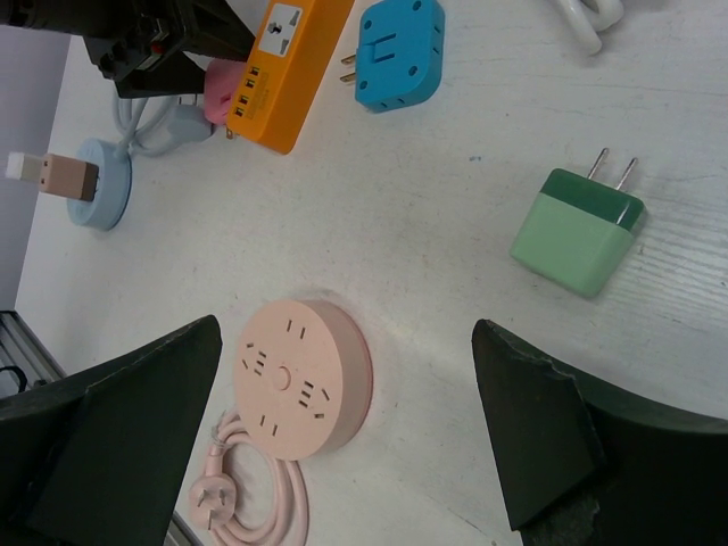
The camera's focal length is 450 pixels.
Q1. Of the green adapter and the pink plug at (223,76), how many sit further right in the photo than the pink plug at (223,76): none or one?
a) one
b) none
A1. a)

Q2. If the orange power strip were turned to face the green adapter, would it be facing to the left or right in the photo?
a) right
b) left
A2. a)

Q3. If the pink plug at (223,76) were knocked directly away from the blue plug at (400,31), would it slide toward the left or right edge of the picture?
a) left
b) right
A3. a)

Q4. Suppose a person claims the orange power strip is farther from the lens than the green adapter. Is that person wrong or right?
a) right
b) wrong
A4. a)

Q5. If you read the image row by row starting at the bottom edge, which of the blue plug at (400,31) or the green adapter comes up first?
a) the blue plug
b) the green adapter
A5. b)

